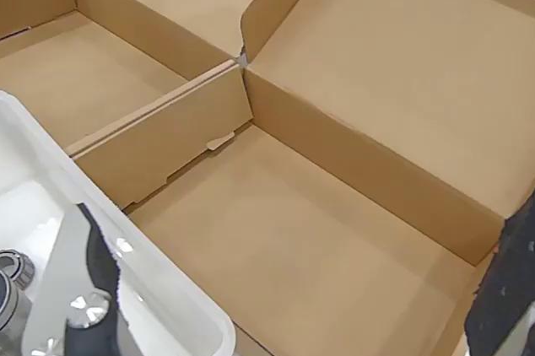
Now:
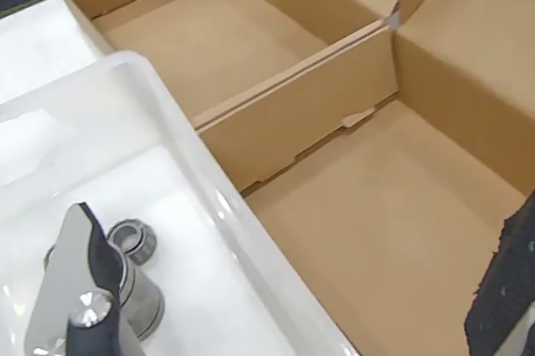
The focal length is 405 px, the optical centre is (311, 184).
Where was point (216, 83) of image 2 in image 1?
[84, 120]
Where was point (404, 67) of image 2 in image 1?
[255, 97]
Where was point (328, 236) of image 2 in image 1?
[202, 243]
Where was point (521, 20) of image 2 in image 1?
[339, 57]
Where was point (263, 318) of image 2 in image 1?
[147, 320]
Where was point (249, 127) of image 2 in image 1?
[120, 154]
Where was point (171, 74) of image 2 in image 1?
[36, 113]
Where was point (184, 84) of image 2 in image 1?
[51, 122]
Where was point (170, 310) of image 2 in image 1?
hidden
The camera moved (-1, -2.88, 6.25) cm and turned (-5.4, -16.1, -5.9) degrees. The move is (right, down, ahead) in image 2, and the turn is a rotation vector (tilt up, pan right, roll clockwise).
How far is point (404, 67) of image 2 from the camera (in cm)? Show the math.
Match in image 1: (255, 97)
Lens distortion: small
With the camera's turn undone = (255, 97) rotated by (5.4, 16.1, 5.9) degrees = (381, 56)
Parallax in x = 381 - 404 = -23 px
Pixels from centre = 381 - 311 = 70 px
Depth = (focal length × move right - pixels from centre × move ahead) / parallax = (405 × (-1) - 70 × 6.25) / (-23) = (-405 - 437.5) / (-23) = -842.5 / (-23) = 36.6 cm
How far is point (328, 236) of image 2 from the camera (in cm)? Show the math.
Match in image 1: (202, 243)
Lens distortion: small
With the camera's turn undone = (202, 243) rotated by (5.4, 16.1, 5.9) degrees = (315, 198)
Parallax in y = 198 - 236 = -38 px
Pixels from centre = 198 - 184 = 14 px
Depth = (focal length × move down - pixels from centre × move ahead) / parallax = (405 × (-2.88) - 14 × 6.25) / (-38) = (-1166.4 - 87.5) / (-38) = -1253.9 / (-38) = 33.0 cm
